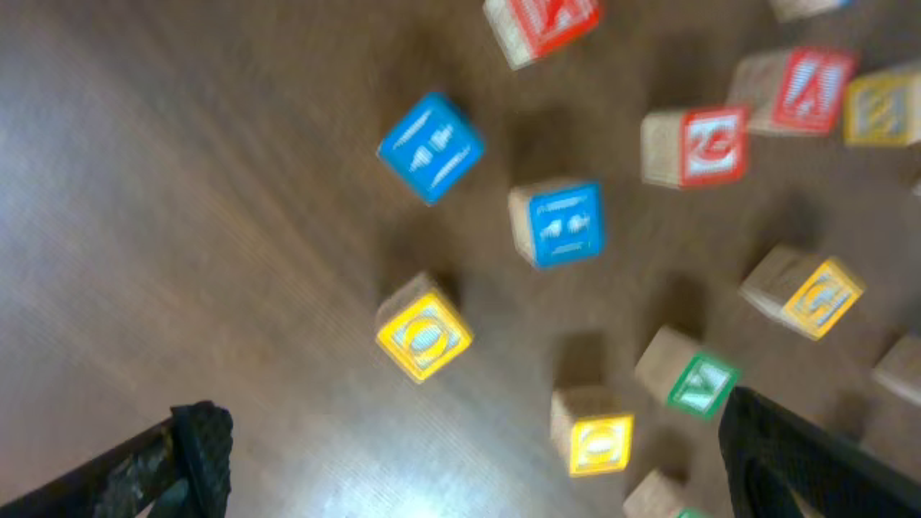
Which way the wooden letter block at column 590, row 432 moves to reach the yellow block at column 829, row 292, left or right in the image: right.
Looking at the image, the wooden letter block at column 590, row 432 is positioned relative to the yellow block at column 829, row 292 in this vertical direction: down.
